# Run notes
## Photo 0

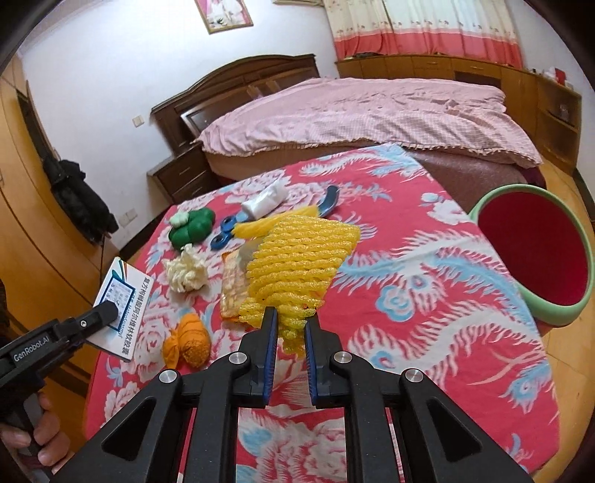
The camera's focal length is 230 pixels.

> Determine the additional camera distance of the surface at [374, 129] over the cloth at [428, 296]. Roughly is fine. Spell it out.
Fifty centimetres
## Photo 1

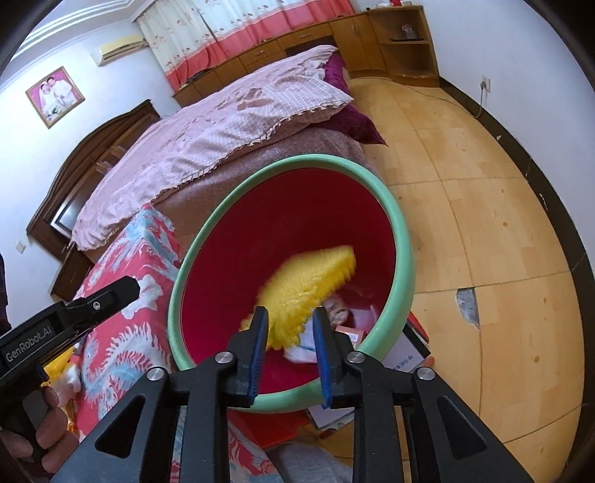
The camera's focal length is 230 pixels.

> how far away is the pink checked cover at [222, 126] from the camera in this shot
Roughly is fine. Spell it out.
Fifty-six centimetres
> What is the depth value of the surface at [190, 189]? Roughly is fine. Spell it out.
Sixty-two centimetres
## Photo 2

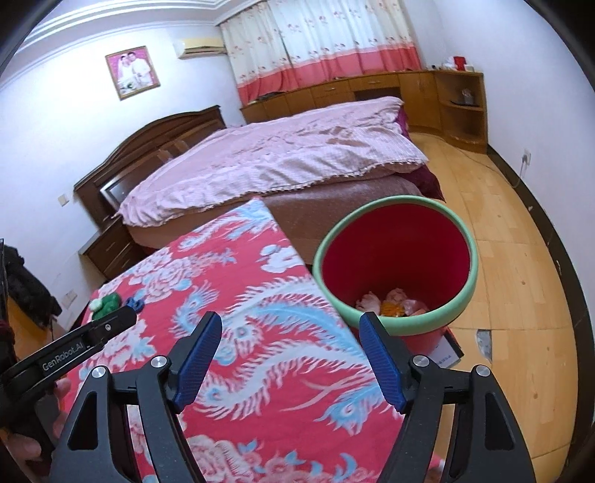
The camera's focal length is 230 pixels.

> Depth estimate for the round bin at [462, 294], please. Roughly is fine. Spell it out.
Twenty-one centimetres
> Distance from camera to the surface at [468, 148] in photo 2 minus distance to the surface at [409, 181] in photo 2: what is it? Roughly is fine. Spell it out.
Ninety-four centimetres
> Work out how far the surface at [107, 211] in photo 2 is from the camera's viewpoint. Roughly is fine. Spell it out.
One hundred fifty-three centimetres
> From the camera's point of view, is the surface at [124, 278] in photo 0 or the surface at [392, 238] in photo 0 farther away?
The surface at [392, 238] in photo 0
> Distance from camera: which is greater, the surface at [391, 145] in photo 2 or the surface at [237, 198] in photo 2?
The surface at [237, 198] in photo 2
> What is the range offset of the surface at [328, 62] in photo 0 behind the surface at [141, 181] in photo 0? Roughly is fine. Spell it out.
Seventy-eight centimetres
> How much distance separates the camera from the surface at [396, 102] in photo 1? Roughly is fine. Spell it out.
One hundred thirty-one centimetres
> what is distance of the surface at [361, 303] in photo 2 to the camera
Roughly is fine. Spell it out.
Forty-five centimetres
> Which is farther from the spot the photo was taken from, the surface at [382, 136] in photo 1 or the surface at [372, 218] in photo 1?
The surface at [382, 136] in photo 1
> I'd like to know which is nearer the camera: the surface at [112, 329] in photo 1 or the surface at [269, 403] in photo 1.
The surface at [269, 403] in photo 1
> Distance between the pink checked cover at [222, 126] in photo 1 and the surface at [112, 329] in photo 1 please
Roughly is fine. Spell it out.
Fifty-eight centimetres
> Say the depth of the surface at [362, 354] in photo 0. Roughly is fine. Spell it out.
Sixteen centimetres
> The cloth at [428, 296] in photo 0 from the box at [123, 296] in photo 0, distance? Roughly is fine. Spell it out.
Twenty-seven centimetres
